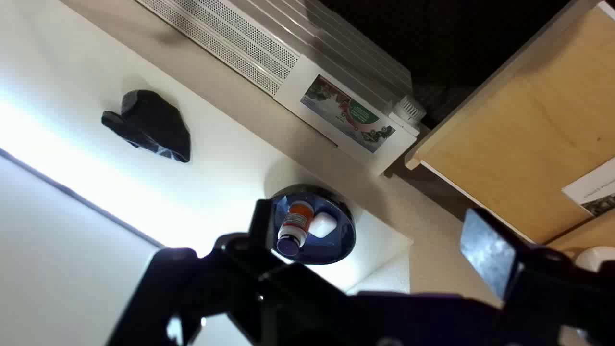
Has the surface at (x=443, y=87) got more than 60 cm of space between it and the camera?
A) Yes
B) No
A
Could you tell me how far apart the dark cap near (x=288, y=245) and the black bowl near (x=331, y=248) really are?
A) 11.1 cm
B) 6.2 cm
A
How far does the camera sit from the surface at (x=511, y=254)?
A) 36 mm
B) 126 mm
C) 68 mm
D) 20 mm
B
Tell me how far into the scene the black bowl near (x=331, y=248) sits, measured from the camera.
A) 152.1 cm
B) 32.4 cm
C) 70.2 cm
C
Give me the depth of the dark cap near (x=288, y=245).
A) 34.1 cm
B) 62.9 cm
B
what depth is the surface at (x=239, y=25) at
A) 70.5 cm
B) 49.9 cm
A
